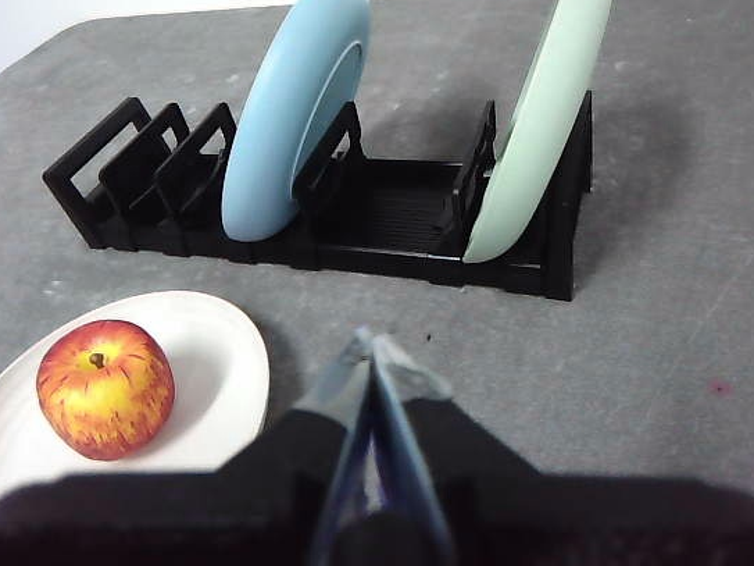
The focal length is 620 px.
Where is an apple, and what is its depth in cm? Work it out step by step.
Pixel: (104, 381)
Opposite edges: (68, 334), (146, 443)
Size in the image = sqrt((146 - 68)**2 + (443 - 334)**2) = 134 px
True size ~ 7.6 cm
Distance = focal length * true size / size in the image = 620 * 7.6 / 134 = 35.2 cm
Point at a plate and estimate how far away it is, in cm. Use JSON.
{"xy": [3, 448], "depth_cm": 38.2}
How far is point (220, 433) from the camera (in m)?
0.365
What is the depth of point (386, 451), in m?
0.106
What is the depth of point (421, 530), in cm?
7.9
